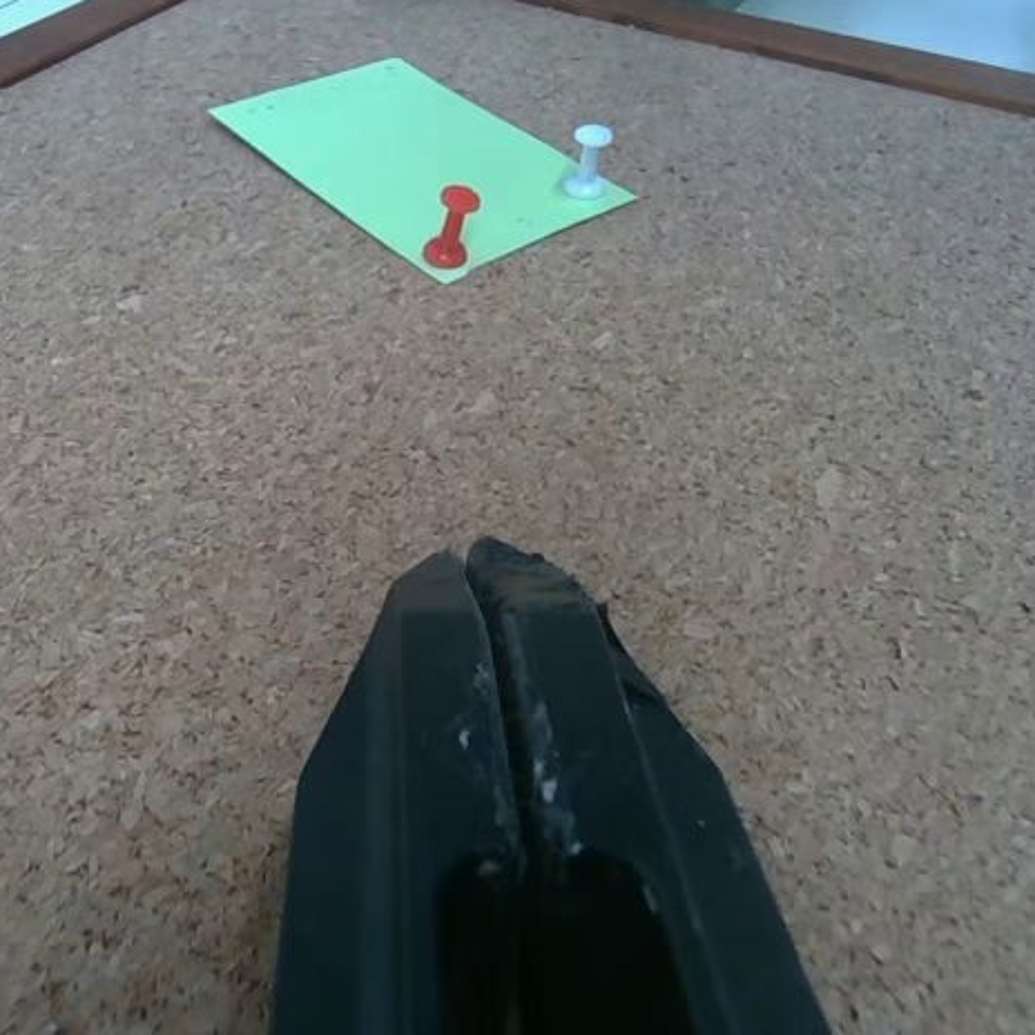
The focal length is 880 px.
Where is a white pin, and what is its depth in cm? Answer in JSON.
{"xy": [592, 163], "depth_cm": 16.4}
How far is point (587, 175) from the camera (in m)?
0.165
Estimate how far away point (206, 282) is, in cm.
14.8
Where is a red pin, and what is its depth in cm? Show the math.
Location: (451, 230)
Edge pixels: (442, 268), (462, 186)
Span in the image = sqrt((462 - 442)^2 + (268 - 186)^2) = 84 px
Real span: about 1.4 cm
Depth = focal length * real span / span in the image = 880 * 1.4 / 84 = 14.7 cm
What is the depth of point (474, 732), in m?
0.064
